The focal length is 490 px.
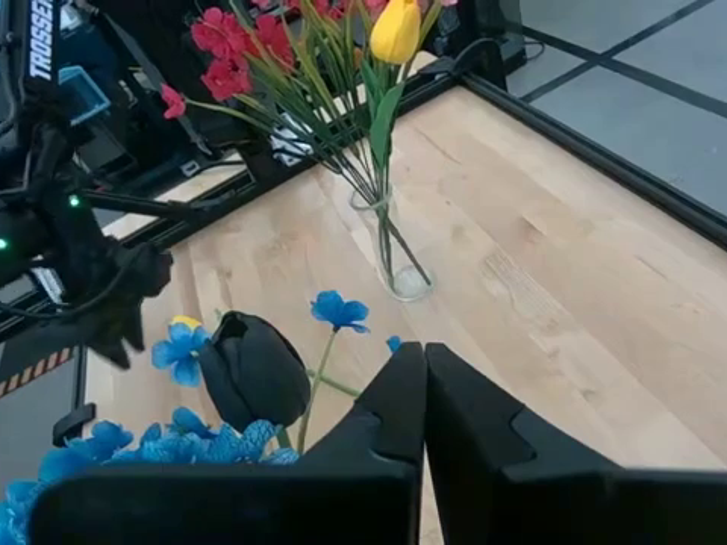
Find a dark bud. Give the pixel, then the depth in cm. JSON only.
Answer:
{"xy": [256, 368], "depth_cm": 15.9}

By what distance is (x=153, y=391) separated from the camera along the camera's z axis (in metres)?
0.617

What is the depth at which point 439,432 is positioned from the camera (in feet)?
0.276

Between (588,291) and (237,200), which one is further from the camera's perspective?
(237,200)

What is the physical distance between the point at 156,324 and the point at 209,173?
0.349m

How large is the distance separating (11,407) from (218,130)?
2014mm

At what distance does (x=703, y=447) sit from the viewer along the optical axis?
361 millimetres

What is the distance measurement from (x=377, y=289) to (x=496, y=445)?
53.3 cm

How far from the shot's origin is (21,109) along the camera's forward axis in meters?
0.447

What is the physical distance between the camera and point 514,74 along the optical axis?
2.397m

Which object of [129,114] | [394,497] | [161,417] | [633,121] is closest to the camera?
[394,497]

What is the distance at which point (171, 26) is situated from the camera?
61.0 cm

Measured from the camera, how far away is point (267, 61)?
16.62 inches

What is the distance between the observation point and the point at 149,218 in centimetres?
89.0

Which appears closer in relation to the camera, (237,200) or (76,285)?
(76,285)

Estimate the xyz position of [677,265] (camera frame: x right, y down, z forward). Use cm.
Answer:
(31.1, -0.7, 46.8)

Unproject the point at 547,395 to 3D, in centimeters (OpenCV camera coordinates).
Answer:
(16.6, 11.1, 43.1)

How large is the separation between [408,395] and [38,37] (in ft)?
1.852
